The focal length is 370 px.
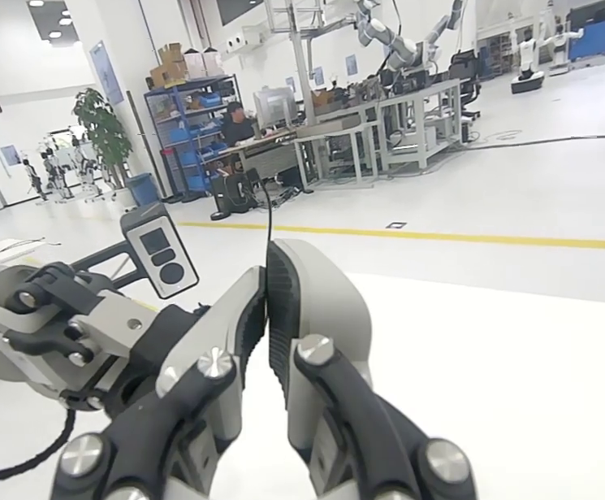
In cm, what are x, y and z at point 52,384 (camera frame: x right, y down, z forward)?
(-12.4, 6.7, 16.2)

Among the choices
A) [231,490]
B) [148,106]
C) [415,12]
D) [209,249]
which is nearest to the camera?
[231,490]

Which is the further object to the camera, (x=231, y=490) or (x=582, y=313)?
(x=582, y=313)

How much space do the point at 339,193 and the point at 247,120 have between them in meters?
1.621

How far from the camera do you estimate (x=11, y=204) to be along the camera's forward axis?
5720 mm

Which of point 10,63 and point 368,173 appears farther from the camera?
point 10,63

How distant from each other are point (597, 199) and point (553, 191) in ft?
0.993

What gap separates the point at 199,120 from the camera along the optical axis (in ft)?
16.157

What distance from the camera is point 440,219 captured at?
9.064 feet

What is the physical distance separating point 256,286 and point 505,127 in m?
5.501

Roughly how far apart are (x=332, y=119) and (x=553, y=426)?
415.7cm

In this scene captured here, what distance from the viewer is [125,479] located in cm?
5.8

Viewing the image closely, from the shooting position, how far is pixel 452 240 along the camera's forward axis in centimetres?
243.9

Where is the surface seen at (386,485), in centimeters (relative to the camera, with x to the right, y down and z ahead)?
(1.4, 4.0, 6.1)

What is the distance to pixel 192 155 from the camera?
4971mm

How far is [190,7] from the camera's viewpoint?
255.76 inches

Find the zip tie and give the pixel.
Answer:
(269,219)

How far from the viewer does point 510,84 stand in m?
6.272
